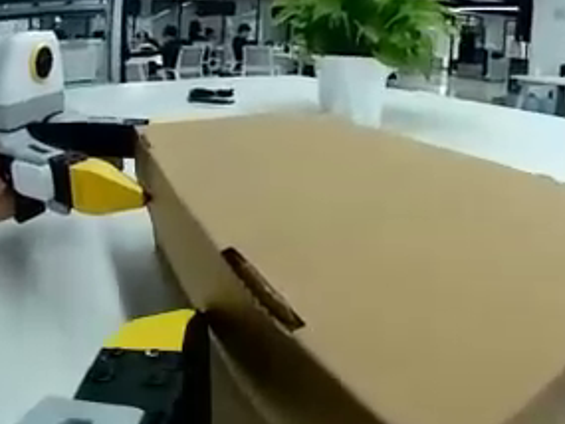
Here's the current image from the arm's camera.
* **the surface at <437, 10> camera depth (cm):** 69.1
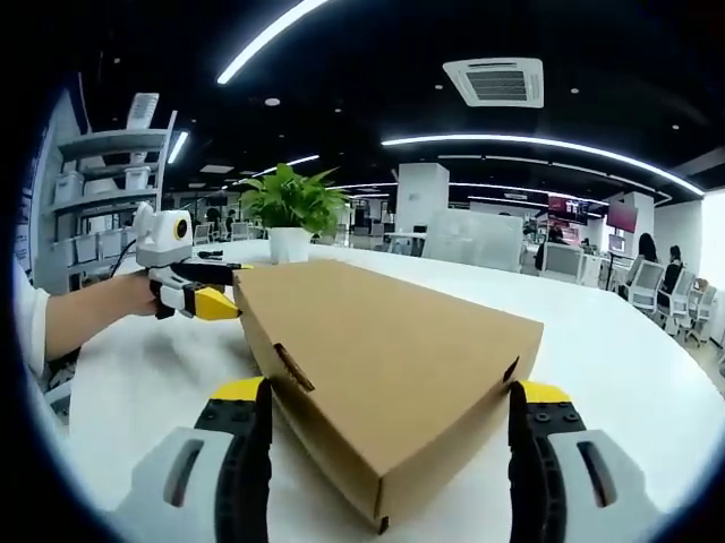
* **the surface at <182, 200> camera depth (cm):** 424.0
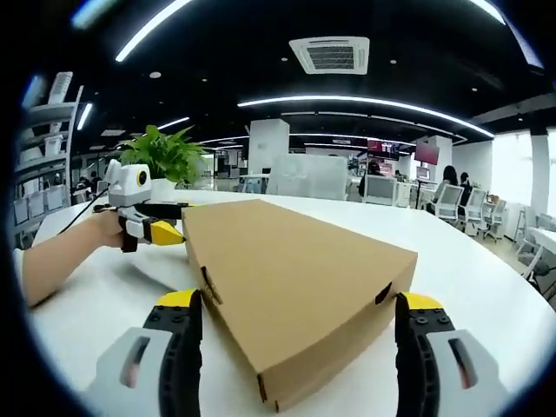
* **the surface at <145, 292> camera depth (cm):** 17.7
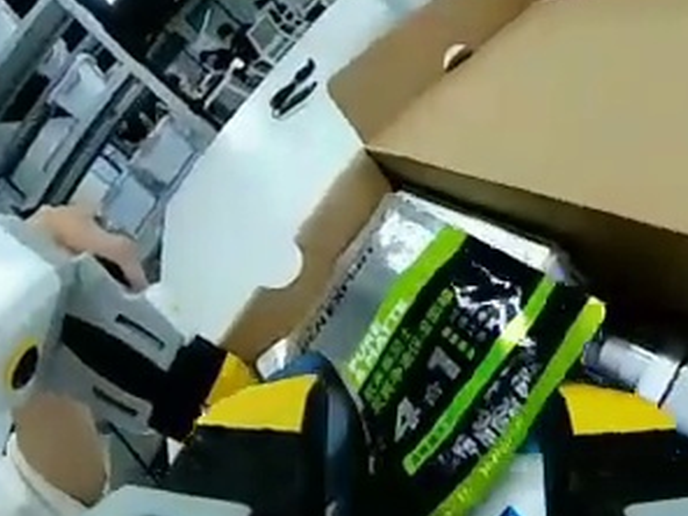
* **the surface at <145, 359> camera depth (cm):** 21.3
